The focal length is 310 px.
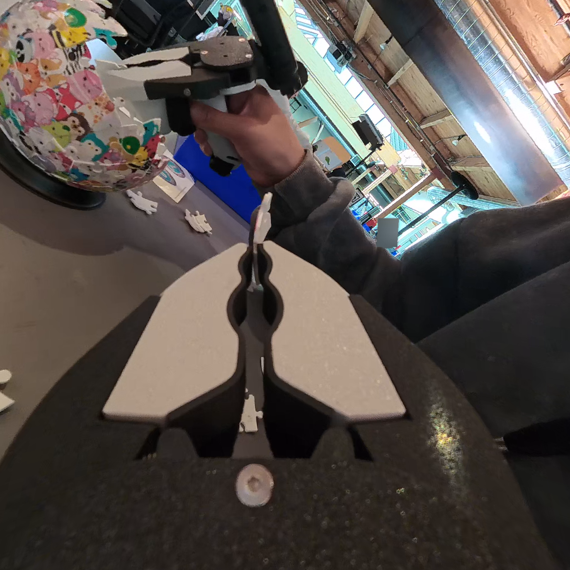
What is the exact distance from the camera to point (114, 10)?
1988 mm

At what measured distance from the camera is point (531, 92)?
319.0cm

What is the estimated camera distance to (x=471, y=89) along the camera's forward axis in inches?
139.83

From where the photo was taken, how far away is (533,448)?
8.53 inches

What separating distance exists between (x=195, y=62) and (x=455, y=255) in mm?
341

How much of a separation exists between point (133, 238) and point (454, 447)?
27.9cm

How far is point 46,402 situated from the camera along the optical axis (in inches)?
2.45

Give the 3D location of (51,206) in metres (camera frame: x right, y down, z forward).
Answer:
(-0.176, -0.060, 0.214)

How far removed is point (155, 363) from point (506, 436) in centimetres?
24.8

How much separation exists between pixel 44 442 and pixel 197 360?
32 millimetres

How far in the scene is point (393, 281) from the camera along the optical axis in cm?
39.6

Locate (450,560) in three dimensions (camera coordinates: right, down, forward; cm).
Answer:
(2.2, 3.7, 4.6)

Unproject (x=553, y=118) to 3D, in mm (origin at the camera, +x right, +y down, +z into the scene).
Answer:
(2610, -1663, 3237)

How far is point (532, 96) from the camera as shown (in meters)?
3.16

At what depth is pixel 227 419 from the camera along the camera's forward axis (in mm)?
73

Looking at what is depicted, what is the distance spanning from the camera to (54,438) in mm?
57
